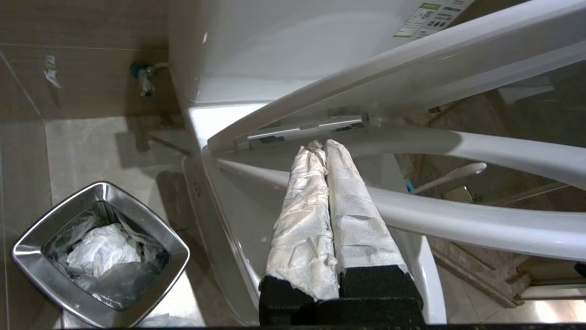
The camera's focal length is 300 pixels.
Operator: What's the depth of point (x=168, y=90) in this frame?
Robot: ~80.6 cm
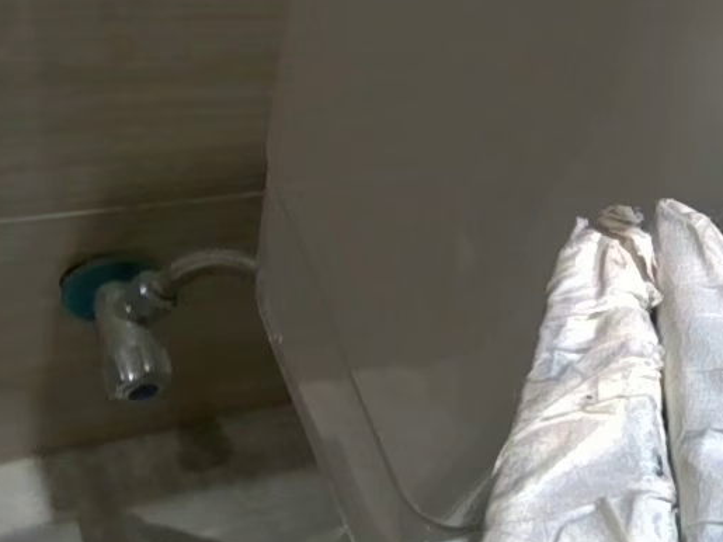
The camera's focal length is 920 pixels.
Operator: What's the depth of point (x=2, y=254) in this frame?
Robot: ~50.8 cm
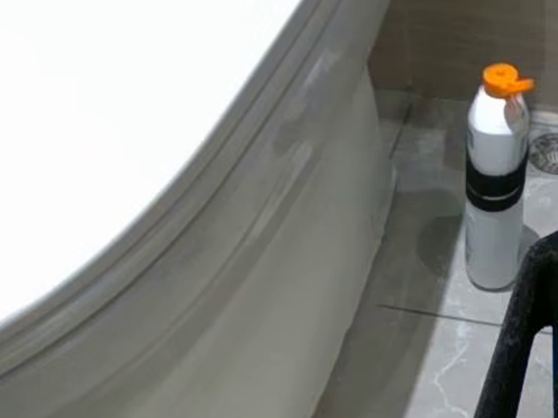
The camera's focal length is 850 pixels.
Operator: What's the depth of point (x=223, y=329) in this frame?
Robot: ~58.9 cm
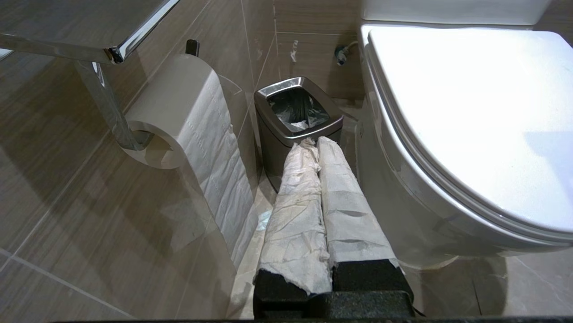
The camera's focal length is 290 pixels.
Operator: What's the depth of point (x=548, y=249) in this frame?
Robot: ~37.8 cm
